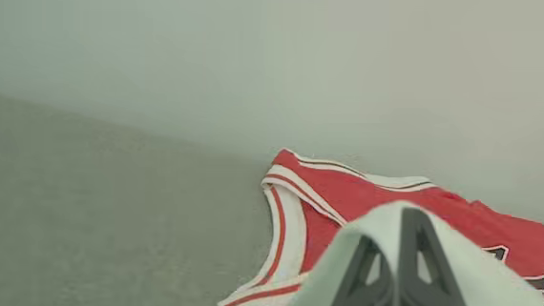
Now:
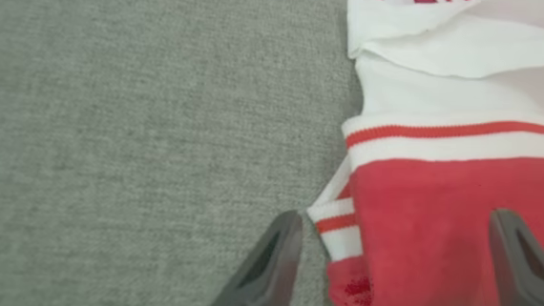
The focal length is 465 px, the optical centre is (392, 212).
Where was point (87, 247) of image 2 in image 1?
out of view
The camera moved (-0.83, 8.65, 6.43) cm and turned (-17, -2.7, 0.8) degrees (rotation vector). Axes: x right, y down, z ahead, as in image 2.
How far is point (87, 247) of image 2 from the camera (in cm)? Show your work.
In image 1: out of view, so can't triangulate
Depth by eye ≈ 10.5 cm
